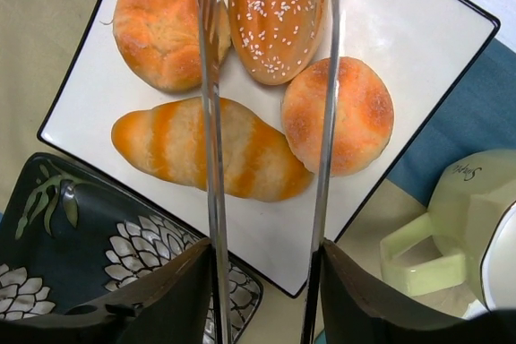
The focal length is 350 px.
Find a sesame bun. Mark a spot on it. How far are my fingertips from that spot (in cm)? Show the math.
Where the fingertips would meet: pixel (266, 247), depth ≈ 14.9 cm
Sesame bun: pixel (277, 28), depth ≈ 17.6 cm
Forward = object depth - fingertip depth = 17.6 - 14.9 = 2.7 cm
Right of the fingertips ≈ 0.4 cm
Down from the fingertips ≈ -10.7 cm
Total distance = √(forward² + right² + down²) = √(2.7² + 0.4² + (-10.7)²) = 11.0 cm
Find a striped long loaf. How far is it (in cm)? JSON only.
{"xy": [183, 144], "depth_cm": 20.9}
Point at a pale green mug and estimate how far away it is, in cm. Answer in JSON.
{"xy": [496, 229], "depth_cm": 14.0}
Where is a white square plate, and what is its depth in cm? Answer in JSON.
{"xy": [416, 31], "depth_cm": 20.6}
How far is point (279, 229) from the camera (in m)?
0.250
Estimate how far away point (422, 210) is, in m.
0.244
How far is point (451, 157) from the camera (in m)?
0.235
